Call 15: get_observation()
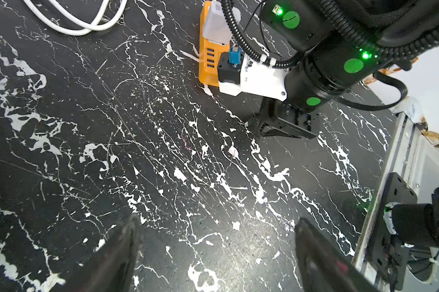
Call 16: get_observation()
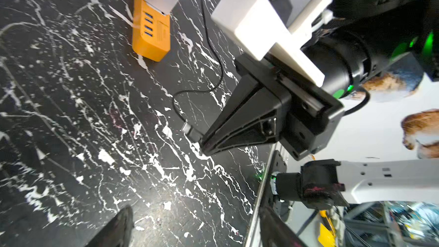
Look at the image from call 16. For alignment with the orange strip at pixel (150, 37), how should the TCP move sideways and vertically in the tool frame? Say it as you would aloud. left: seven centimetres; up: eight centimetres
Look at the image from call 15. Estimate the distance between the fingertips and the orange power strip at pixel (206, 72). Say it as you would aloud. twenty-six centimetres
